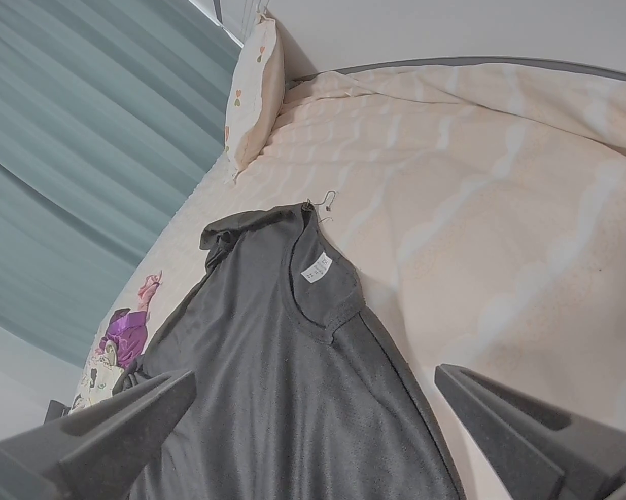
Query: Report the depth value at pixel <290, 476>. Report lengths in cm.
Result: 14.5 cm
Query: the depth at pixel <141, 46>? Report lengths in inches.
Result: 41.7 in
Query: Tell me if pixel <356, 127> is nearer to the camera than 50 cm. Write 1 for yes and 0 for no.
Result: 1
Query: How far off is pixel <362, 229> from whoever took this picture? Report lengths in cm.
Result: 23.5 cm
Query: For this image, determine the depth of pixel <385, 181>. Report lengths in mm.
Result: 244 mm
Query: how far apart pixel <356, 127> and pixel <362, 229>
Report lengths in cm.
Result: 20.8 cm
